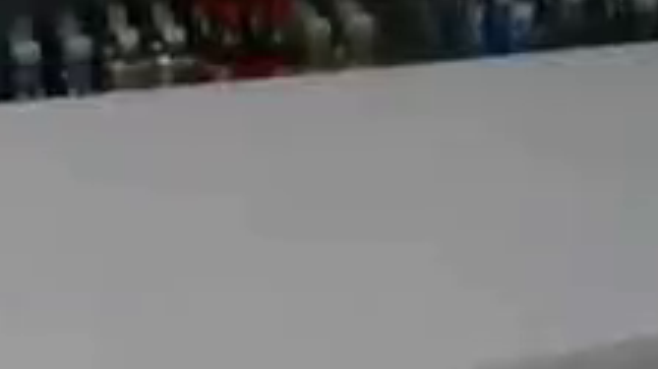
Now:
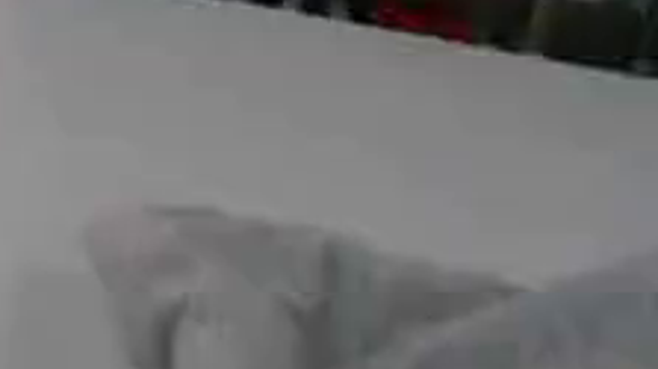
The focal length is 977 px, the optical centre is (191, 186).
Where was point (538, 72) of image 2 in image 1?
[354, 86]
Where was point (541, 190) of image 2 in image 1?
[381, 215]
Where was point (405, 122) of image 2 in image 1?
[258, 182]
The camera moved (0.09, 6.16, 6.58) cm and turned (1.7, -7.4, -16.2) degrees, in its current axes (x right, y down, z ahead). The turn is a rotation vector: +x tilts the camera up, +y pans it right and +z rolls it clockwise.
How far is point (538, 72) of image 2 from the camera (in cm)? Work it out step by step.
Same point in image 1: (354, 86)
Lens distortion: small
Without the rotation = (354, 86) rotated by (-1.7, 7.4, 16.2) degrees = (503, 181)
Shift in y = 181 − 72 = 109 px
Pixels from centre = 181 − 186 = -5 px
Depth = (focal length × move down − pixels from centre × move ahead) / shift = (977 × 6.16 − (-5) × 6.58) / 109 = (6018.32 − (-32.9)) / 109 = 6051.22 / 109 = 55.5 cm
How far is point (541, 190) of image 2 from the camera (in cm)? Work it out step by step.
Same point in image 1: (381, 215)
Lens distortion: small
Without the rotation = (381, 215) rotated by (-1.7, 7.4, 16.2) degrees = (494, 317)
Shift in y = 317 − 190 = 127 px
Pixels from centre = 317 − 186 = 131 px
Depth = (focal length × move down − pixels from centre × move ahead) / shift = (977 × 6.16 − 131 × 6.58) / 127 = (6018.32 − 861.98) / 127 = 5156.34 / 127 = 40.6 cm
